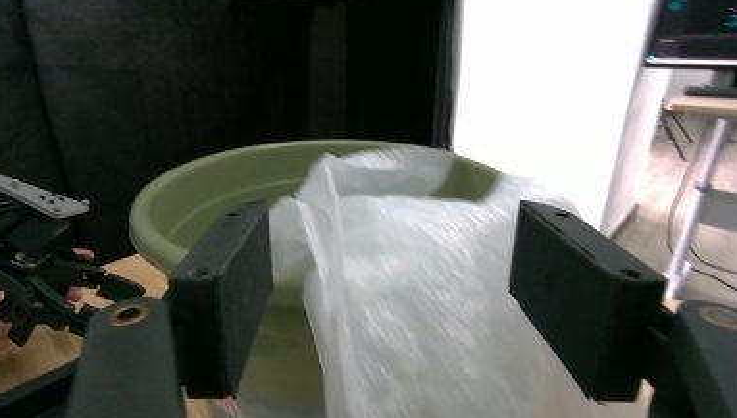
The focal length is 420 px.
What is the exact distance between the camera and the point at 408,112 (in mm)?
1602

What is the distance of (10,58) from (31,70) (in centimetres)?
4.3

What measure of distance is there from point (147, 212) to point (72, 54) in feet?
3.600

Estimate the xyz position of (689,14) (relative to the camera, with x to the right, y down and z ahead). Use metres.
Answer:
(1.086, -0.658, 1.436)

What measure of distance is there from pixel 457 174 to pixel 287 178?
132 millimetres

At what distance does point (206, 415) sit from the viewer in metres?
0.326

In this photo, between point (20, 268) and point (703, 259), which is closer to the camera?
point (20, 268)

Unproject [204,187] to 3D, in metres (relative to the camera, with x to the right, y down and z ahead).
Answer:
(-0.110, -0.014, 0.277)

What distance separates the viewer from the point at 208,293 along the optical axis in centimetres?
7.5

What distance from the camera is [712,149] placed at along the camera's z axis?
151.3cm

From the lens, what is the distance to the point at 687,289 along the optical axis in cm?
165.7

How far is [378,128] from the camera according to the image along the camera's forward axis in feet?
5.557

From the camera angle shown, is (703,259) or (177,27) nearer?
(177,27)

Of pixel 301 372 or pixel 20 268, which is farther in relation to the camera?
pixel 20 268

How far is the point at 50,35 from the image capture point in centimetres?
97.4

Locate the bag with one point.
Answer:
(410, 301)

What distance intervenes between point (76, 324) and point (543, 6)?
1788 millimetres

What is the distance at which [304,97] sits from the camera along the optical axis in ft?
5.274
